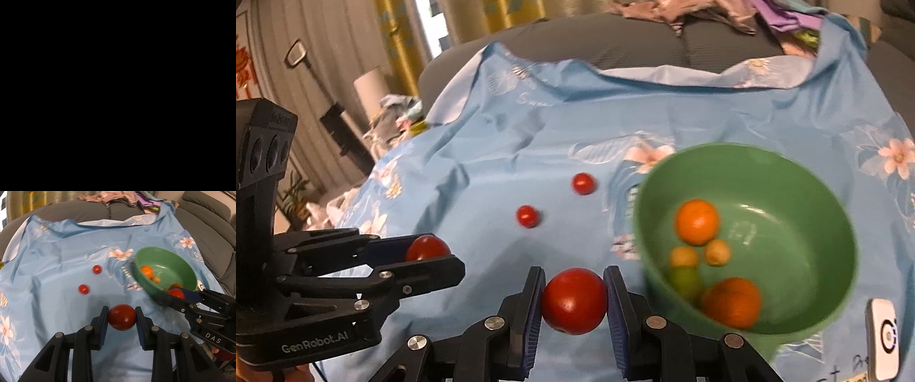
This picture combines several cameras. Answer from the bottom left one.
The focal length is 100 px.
Input: Can you estimate how far the red tomato at pixel (122, 317) is from the bowl at pixel (172, 262)? No need to be exact. Reply in plain English.
Output: The distance of the bowl at pixel (172, 262) from the red tomato at pixel (122, 317) is about 13 inches.
Input: Is distance camera to the bowl at pixel (172, 262) smaller than 20 inches? Write 1 for yes and 0 for no.
Output: 1
Input: What depth would a depth sensor at the camera report for the blue floral cloth at pixel (57, 262)? No need to be exact. Reply in plain English.
Output: In this image, the depth of the blue floral cloth at pixel (57, 262) is roughly 11 inches.
Input: Estimate how far from the lens the red tomato at pixel (122, 317) is. No need to be exact. Reply in plain English.
Output: The picture puts the red tomato at pixel (122, 317) at a depth of 4 inches.
Input: Please determine whether the spot at pixel (51, 269) is closer to the camera than the spot at pixel (93, 325). Write 1 for yes and 0 for no.
Output: 0
